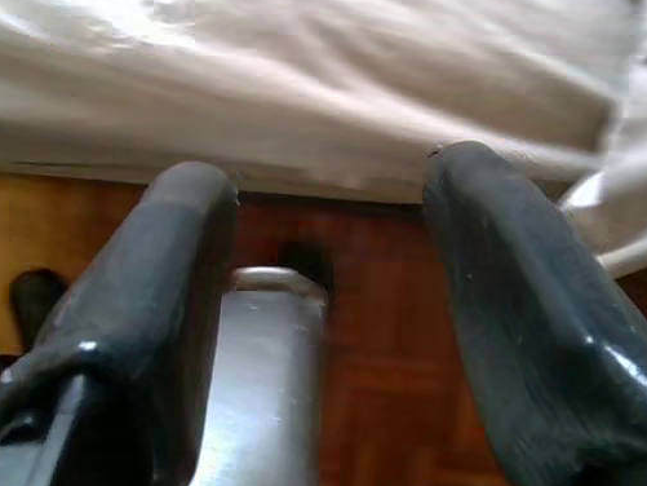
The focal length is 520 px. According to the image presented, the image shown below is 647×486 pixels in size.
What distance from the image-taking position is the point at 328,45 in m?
0.260

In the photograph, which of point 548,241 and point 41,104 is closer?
point 548,241

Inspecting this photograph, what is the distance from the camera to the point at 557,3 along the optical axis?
0.261 m

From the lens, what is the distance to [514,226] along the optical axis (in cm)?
6.7

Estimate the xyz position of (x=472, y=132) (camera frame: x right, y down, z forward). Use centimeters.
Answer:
(8.2, -6.1, 28.3)

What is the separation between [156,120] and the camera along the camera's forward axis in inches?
10.92

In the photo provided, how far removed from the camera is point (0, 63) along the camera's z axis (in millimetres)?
259

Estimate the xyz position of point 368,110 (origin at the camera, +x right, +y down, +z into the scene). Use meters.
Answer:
(0.024, -0.071, 0.276)

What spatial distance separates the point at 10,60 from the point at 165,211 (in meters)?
0.247

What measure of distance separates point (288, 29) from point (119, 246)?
0.220 m

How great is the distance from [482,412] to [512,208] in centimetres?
2.9

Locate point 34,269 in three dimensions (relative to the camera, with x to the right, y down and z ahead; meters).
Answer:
(-0.401, 0.037, 0.706)

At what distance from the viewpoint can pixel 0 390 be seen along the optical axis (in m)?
0.061

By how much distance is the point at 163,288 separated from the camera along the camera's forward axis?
0.060 m

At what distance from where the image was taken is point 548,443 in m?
0.063

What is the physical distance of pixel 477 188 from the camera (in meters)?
0.076

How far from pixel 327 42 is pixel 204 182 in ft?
0.659

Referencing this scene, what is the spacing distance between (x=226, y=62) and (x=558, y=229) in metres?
0.226

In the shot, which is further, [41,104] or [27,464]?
[41,104]

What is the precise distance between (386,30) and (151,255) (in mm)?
232

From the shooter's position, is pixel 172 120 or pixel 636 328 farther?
pixel 172 120
